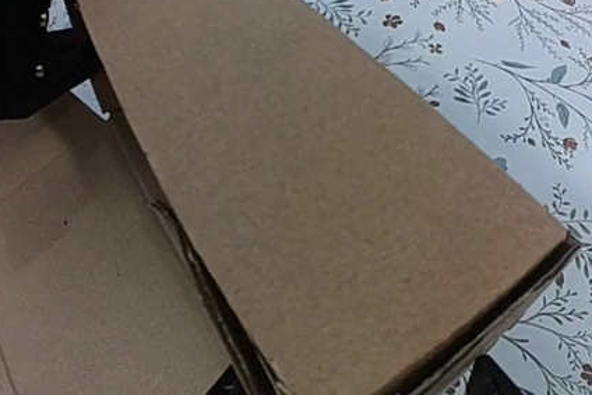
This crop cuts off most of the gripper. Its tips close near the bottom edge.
How far am I from the box @ <265, 179>, measured at the fingertips? Reply in plain English.
Answer:
Close to 5.4cm.
